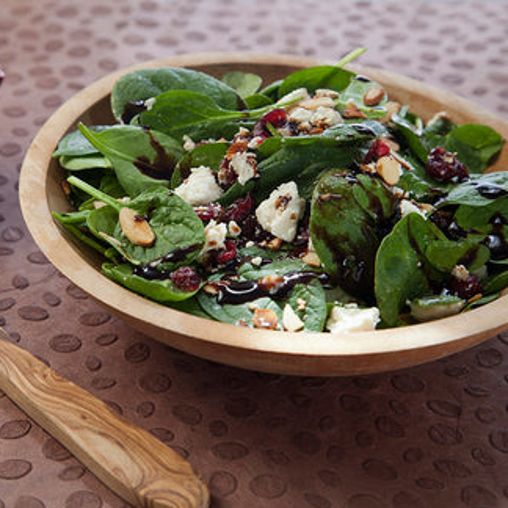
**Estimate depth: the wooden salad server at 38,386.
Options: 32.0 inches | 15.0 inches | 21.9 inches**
21.9 inches

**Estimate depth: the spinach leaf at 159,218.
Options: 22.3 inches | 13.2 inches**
22.3 inches

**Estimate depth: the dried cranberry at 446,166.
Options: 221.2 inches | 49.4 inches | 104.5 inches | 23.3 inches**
23.3 inches

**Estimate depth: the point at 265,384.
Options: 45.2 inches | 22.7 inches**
22.7 inches

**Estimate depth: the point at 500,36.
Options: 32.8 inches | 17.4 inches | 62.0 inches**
32.8 inches

